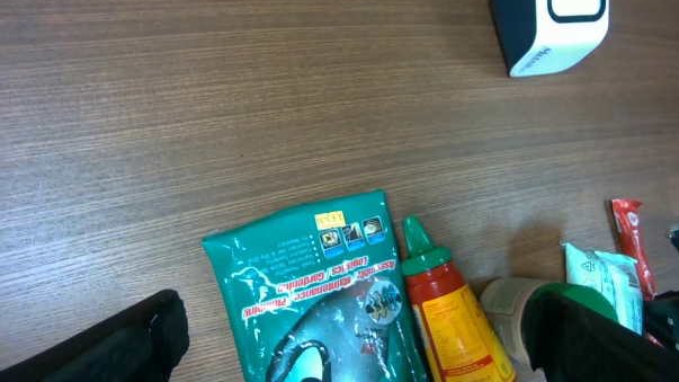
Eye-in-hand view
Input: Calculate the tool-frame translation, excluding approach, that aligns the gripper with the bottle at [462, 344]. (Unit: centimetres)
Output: Right by 7.1 cm / down by 14.4 cm.
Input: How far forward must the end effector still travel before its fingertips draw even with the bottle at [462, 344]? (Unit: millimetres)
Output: ~108 mm.
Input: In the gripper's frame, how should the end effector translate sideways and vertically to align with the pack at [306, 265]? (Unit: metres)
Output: Left by 0.039 m / down by 0.098 m.
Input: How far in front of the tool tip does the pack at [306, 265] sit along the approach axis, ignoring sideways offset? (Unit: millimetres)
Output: ~138 mm.
